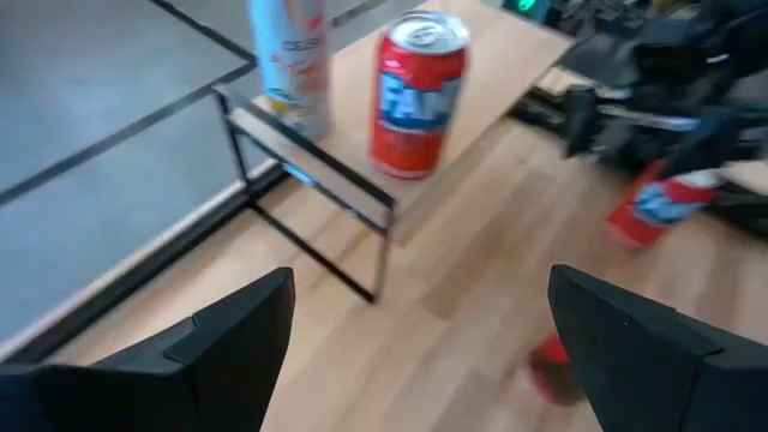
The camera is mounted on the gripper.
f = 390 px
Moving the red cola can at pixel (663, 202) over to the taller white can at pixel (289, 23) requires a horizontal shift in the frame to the left.
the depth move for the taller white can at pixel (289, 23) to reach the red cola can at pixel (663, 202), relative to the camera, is farther
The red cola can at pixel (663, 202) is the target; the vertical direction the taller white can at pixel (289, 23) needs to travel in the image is down.
